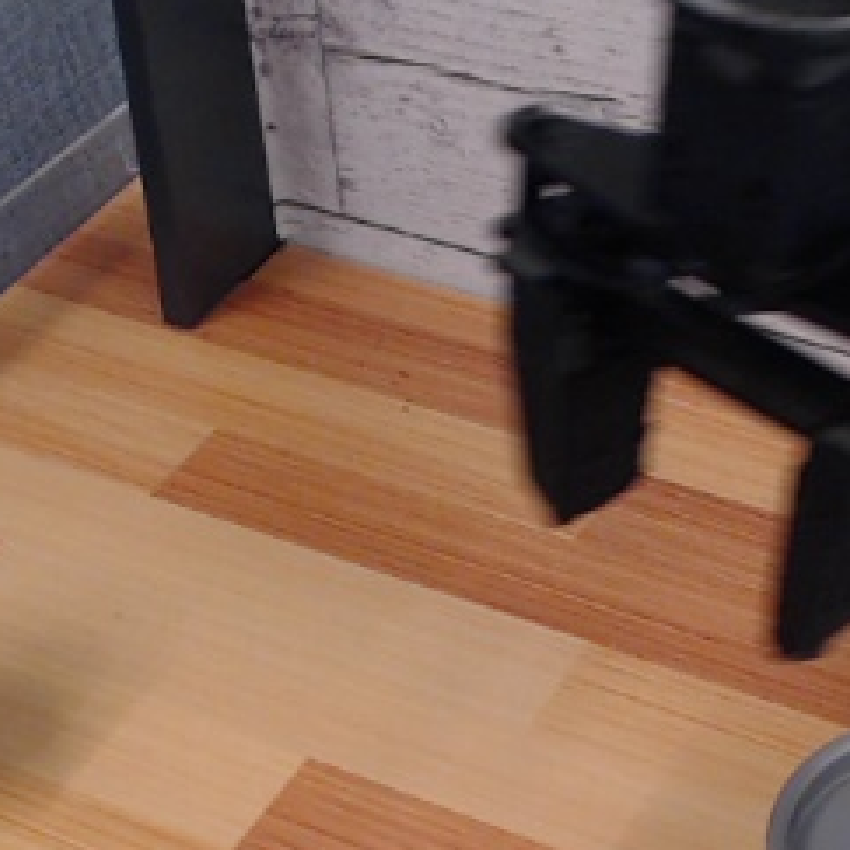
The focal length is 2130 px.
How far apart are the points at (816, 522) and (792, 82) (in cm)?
7.0
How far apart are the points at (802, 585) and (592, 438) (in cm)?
5.7
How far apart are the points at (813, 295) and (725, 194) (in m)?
0.020
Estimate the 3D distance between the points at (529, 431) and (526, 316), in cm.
2.3
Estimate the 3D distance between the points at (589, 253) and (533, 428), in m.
0.033
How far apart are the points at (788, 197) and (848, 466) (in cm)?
4.2
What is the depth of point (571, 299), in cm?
35.8
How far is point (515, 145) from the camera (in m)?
0.358
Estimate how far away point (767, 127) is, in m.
0.313
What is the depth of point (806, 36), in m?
0.298
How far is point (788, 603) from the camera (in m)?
0.354
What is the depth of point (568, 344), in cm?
36.3
